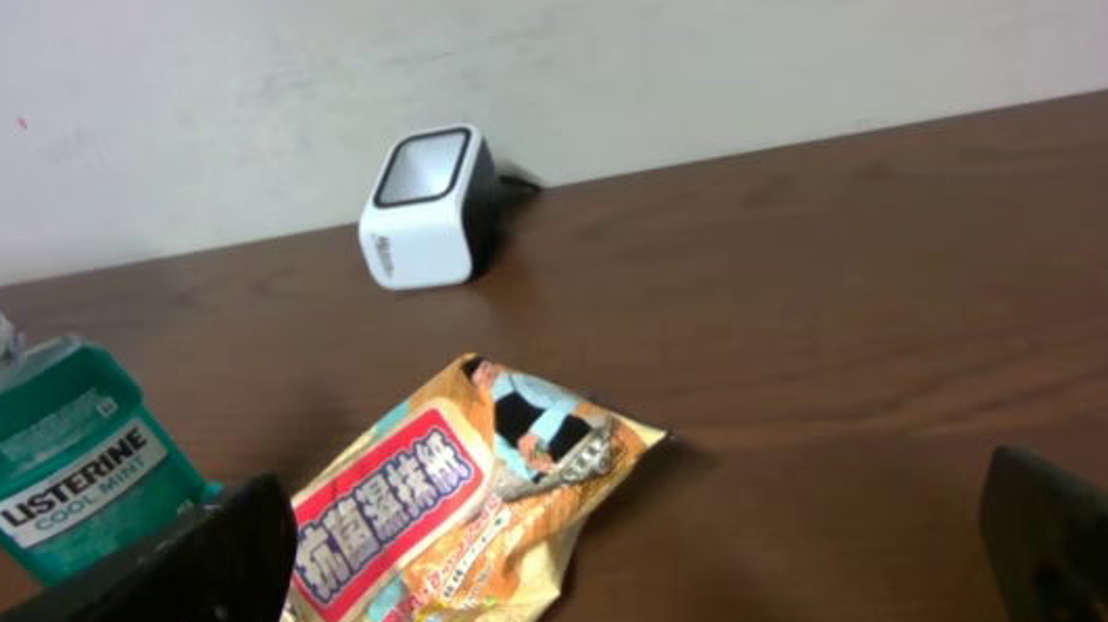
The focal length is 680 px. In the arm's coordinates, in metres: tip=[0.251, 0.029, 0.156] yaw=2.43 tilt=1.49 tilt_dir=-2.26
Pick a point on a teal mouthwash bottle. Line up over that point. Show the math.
Teal mouthwash bottle: at (78, 476)
Where the gripper would land: below the picture
Gap right in the picture ≈ -0.240 m
Gap up in the picture ≈ 0.125 m
Picture right, in the arm's axes = (cos(yaw), sin(yaw)) = (cos(2.43), sin(2.43)) = (-0.757, 0.653)
Picture up, in the arm's axes = (-sin(yaw), cos(yaw)) = (-0.653, -0.757)
Move = gap right * picture right + gap up * picture up = -0.240 * (-0.757, 0.653) + 0.125 * (-0.653, -0.757) = (0.100, -0.251) m
Target = tip + move = (0.251, 0.029) + (0.100, -0.251) = (0.351, -0.222) m
Distance to move = sqrt(0.100^2 + (-0.251)^2) = 0.270 m
Already lined up (within 0.02 m)? 0.270 >= 0.02, so no
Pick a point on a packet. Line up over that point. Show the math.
Packet: at (441, 514)
Where the gripper would land: below the picture
Gap right in the picture ≈ -0.101 m
Gap up in the picture ≈ 0.117 m
Picture right, in the arm's axes = (cos(yaw), sin(yaw)) = (cos(2.43), sin(2.43)) = (-0.757, 0.653)
Picture up, in the arm's axes = (-sin(yaw), cos(yaw)) = (-0.653, -0.757)
Move = gap right * picture right + gap up * picture up = -0.101 * (-0.757, 0.653) + 0.117 * (-0.653, -0.757) = (0.000, -0.155) m
Target = tip + move = (0.251, 0.029) + (0.000, -0.155) = (0.251, -0.126) m
Distance to move = sqrt(0.000^2 + (-0.155)^2) = 0.155 m
Already lined up (within 0.02 m)? 0.155 >= 0.02, so no
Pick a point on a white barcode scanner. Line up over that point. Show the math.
White barcode scanner: at (430, 211)
Where the gripper would land: below the picture
Gap right in the picture ≈ -0.170 m
Gap up in the picture ≈ 0.388 m
Picture right, in the arm's axes = (cos(yaw), sin(yaw)) = (cos(2.43), sin(2.43)) = (-0.757, 0.653)
Picture up, in the arm's axes = (-sin(yaw), cos(yaw)) = (-0.653, -0.757)
Move = gap right * picture right + gap up * picture up = -0.170 * (-0.757, 0.653) + 0.388 * (-0.653, -0.757) = (-0.125, -0.405) m
Target = tip + move = (0.251, 0.029) + (-0.125, -0.405) = (0.126, -0.376) m
Distance to move = sqrt((-0.125)^2 + (-0.405)^2) = 0.424 m
Already lined up (within 0.02 m)? 0.424 >= 0.02, so no
